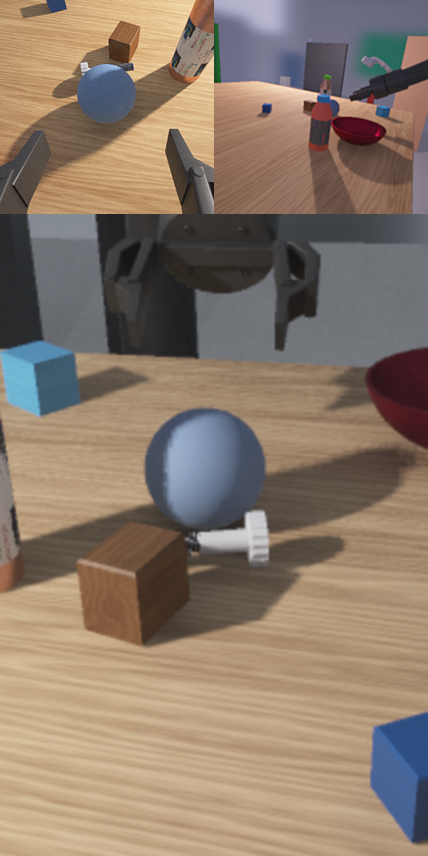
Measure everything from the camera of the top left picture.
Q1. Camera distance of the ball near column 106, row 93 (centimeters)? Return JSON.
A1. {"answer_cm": 16.2}

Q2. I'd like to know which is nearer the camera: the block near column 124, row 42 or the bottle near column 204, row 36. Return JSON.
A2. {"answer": "bottle"}

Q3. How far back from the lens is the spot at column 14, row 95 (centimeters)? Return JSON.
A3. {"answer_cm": 24.0}

